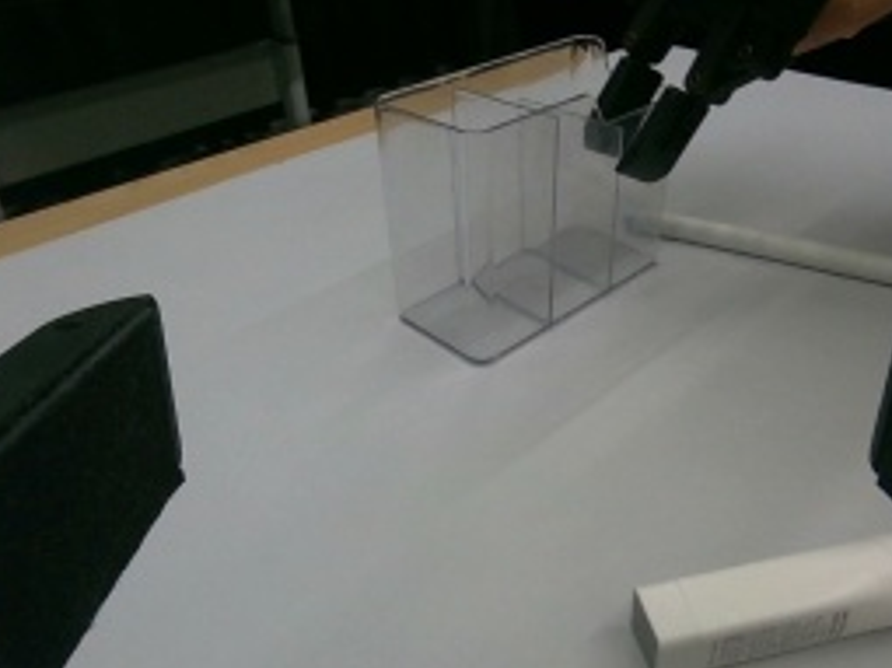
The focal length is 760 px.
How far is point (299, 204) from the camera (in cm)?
46.3
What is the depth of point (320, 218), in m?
0.45
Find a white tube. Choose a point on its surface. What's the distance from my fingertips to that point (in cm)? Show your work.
Where the fingertips would meet: at (535, 374), depth ≈ 11.2 cm
White tube: at (774, 606), depth ≈ 20.1 cm
Ahead = object depth - fingertip depth = 20.1 - 11.2 = 8.9 cm
Right of the fingertips ≈ 7.1 cm
Down from the fingertips ≈ 6.3 cm
Straight-line distance = sqrt(ahead^2 + right^2 + down^2) = sqrt(8.9^2 + 7.1^2 + 6.3^2) = 13.0 cm
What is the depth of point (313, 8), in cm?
231.1
